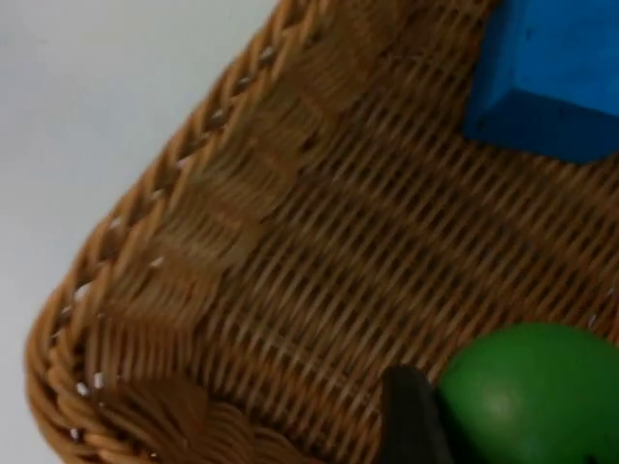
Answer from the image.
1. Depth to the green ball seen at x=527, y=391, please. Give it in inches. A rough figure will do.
Around 4 in
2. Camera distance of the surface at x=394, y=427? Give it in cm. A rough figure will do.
Around 9 cm
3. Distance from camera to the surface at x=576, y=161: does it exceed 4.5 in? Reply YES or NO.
YES
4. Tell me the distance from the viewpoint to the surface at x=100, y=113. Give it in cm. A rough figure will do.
Around 23 cm
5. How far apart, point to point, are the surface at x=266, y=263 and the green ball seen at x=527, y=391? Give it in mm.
Around 138 mm
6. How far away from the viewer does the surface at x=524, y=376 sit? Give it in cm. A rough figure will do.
Around 9 cm
